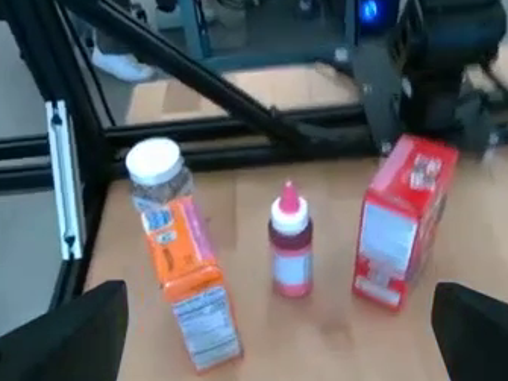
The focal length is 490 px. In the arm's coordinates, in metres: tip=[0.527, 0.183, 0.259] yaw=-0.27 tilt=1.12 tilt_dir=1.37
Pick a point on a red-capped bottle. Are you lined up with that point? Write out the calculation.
Red-capped bottle: at (290, 225)
Spot straight below the gripper: below the image
Gap right in the image ≈ 0.000 m
Gap up in the image ≈ 0.183 m
Image right, in the arm's axes = (cos(yaw), sin(yaw)) = (cos(-0.27), sin(-0.27)) = (0.964, -0.267)
Image up, in the arm's axes = (-sin(yaw), cos(yaw)) = (0.267, 0.964)
Move = gap right * image right + gap up * image up = 0.000 * (0.964, -0.267) + 0.183 * (0.267, 0.964) = (0.049, 0.176) m
Target = tip + move = (0.527, 0.183) + (0.049, 0.176) = (0.576, 0.359) m
Length of the move = sqrt(0.049^2 + 0.176^2) = 0.183 m
Lined up (within 0.02 m)? 0.183 >= 0.02, so no
